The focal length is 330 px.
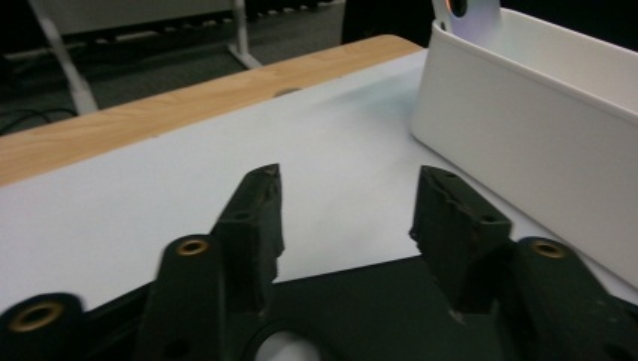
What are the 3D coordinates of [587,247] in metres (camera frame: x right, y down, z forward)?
(0.172, 0.042, 0.207)

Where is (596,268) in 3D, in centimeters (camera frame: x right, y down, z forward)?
(17.7, 5.6, 20.7)

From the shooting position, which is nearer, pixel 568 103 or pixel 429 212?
pixel 429 212

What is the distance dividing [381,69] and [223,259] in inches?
14.10

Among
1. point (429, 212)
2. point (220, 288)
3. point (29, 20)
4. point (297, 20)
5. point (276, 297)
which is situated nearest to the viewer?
point (220, 288)

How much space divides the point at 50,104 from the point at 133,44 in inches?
24.33

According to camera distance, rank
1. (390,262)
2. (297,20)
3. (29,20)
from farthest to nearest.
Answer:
(297,20) > (29,20) > (390,262)

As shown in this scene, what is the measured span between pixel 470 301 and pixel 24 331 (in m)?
0.09

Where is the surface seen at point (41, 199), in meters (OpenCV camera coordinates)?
(-0.184, 0.012, 0.214)

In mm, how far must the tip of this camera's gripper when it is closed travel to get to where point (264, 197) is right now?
36

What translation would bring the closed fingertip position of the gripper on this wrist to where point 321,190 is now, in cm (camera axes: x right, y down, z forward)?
(-0.8, -0.1, 12.6)

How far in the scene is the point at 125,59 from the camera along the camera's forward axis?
65.00 inches

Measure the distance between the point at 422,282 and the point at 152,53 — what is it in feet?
6.36

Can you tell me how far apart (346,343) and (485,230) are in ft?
0.35

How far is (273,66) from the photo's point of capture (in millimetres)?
411

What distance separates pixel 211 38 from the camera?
6.221 ft

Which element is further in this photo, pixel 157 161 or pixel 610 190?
pixel 157 161

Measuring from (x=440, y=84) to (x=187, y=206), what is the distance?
200mm

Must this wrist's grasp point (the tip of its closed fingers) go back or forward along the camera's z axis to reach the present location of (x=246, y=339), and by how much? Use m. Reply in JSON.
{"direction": "forward", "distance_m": 0.039}

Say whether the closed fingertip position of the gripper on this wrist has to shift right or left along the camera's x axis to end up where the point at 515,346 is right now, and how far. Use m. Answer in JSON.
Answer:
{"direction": "right", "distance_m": 0.029}

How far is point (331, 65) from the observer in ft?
1.39

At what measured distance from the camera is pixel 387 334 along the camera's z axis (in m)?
0.16

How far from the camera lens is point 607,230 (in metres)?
0.19

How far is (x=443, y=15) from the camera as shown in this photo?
0.22m

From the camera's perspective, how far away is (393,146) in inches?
11.11

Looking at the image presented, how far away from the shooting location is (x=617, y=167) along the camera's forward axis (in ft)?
0.58

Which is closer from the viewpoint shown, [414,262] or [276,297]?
[276,297]
